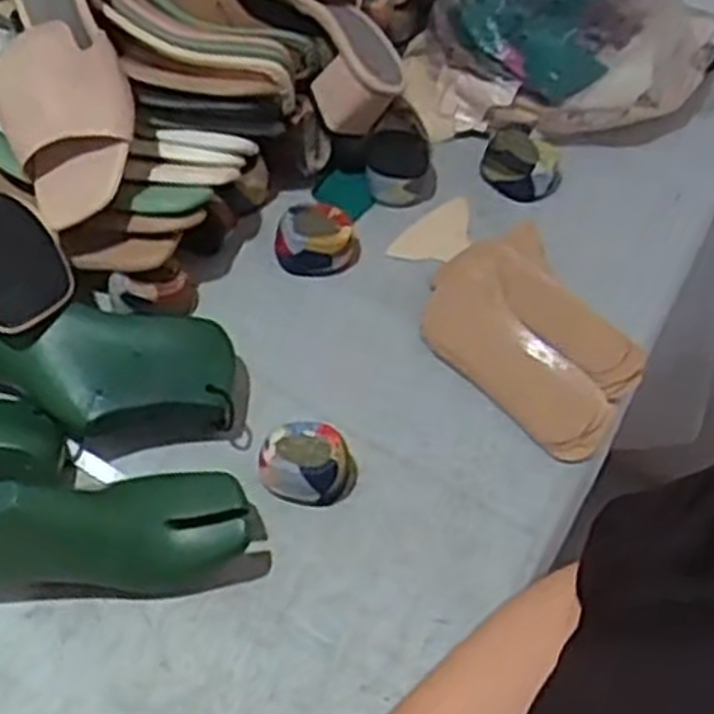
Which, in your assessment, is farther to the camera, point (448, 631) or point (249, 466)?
point (249, 466)

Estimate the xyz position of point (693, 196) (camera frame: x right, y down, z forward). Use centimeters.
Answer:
(28.6, -13.5, 88.9)

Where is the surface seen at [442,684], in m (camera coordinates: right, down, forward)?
(0.037, 0.143, 0.421)

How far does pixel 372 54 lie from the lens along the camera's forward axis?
0.776 meters

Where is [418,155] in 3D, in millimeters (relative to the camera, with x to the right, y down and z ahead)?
(47, -161, 813)

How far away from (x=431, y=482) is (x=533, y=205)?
266 mm

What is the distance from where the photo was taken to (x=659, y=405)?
3.955 ft

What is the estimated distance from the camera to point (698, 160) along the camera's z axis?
89.9cm

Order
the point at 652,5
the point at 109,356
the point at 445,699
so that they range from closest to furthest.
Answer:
the point at 445,699 → the point at 109,356 → the point at 652,5

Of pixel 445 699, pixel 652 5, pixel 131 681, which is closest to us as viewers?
pixel 445 699

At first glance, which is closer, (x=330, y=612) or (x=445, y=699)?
(x=445, y=699)

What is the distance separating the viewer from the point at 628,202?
2.829ft

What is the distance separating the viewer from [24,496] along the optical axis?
55.2cm

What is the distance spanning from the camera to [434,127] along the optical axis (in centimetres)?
88.5

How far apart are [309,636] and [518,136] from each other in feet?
1.462

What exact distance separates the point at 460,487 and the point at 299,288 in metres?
0.205

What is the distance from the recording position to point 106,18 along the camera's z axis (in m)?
0.757

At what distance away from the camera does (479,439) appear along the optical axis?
2.323ft

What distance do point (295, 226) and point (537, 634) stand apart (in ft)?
1.396

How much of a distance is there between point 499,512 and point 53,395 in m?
0.319

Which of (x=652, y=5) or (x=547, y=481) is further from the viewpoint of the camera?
(x=652, y=5)

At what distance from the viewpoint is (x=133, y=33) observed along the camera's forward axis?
0.767 meters

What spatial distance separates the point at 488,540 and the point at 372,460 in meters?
0.097
